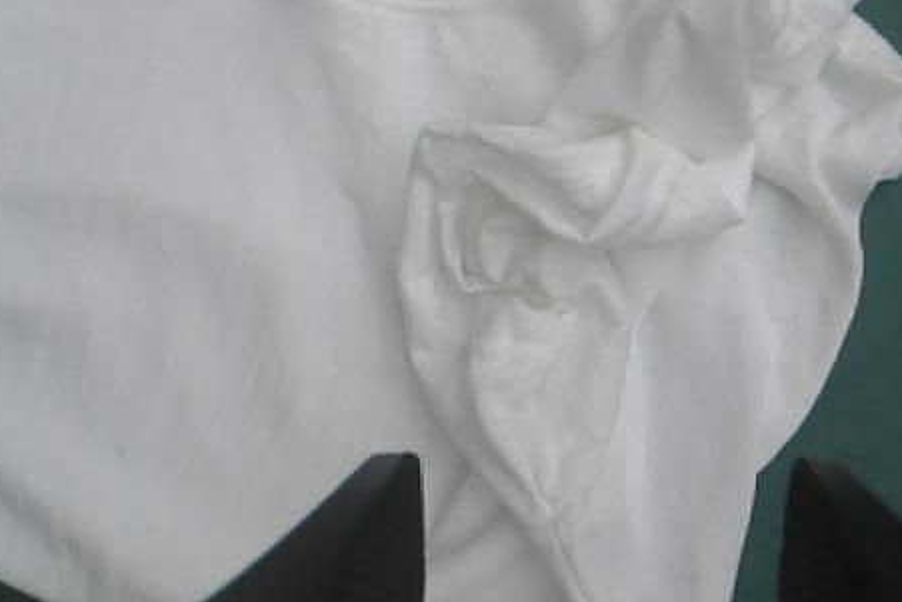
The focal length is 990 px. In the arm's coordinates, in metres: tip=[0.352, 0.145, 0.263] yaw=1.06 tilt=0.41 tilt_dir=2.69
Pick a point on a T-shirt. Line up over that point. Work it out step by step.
T-shirt: pixel (467, 153)
Spot straight below the gripper: (608, 400)
Gap right in the picture ≈ -0.042 m
Gap up in the picture ≈ 0.071 m
Picture right, in the arm's axes = (cos(yaw), sin(yaw)) = (cos(1.06), sin(1.06)) = (0.489, 0.872)
Picture up, in the arm's axes = (-sin(yaw), cos(yaw)) = (-0.872, 0.489)
Move = gap right × picture right + gap up × picture up = -0.042 × (0.489, 0.872) + 0.071 × (-0.872, 0.489) = (-0.082, -0.002) m
Target = tip + move = (0.352, 0.145) + (-0.082, -0.002) = (0.270, 0.143) m
Length of the move = √((-0.082)² + (-0.002)²) = 0.082 m
Already lined up (within 0.02 m)? 0.082 ≥ 0.02, so no
